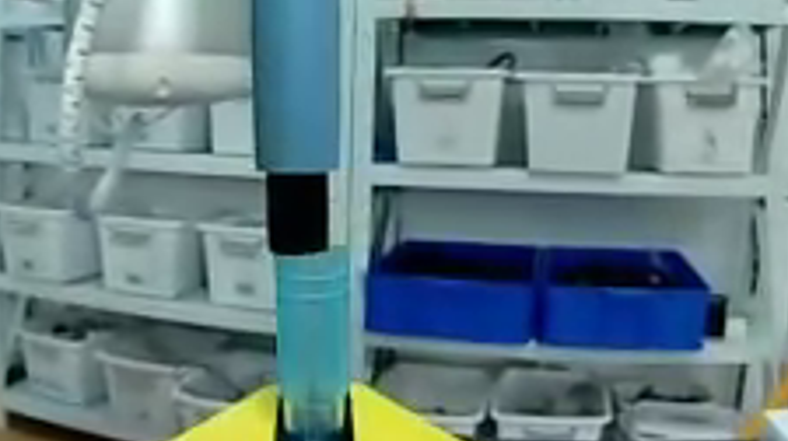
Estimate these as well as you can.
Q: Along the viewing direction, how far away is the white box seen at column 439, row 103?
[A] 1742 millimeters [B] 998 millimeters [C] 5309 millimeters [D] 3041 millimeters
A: [A]
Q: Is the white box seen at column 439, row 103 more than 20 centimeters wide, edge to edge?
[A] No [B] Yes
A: [B]
